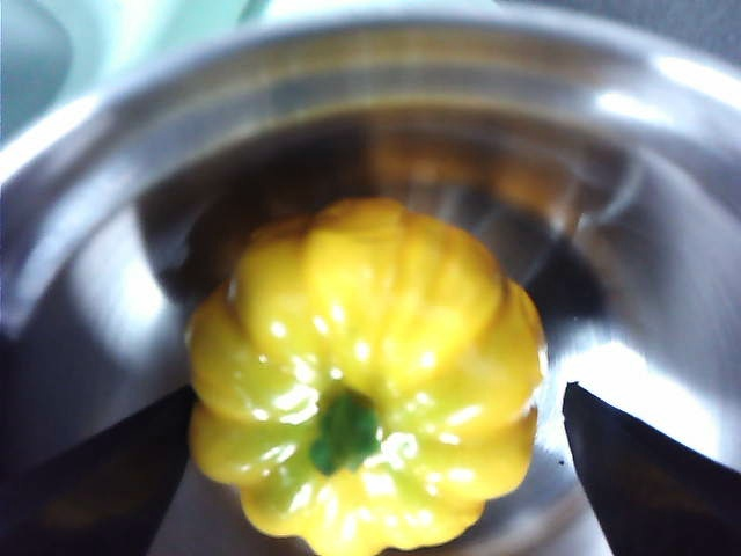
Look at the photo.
Input: how far from the yellow pumpkin at (371, 360) are the gripper tips right now
Reply in plain English.
Output: 0.033 meters away.
Input: how far from the steamer at (382, 94) are the gripper tips right now
Reply in plain English.
Output: 0.074 meters away.
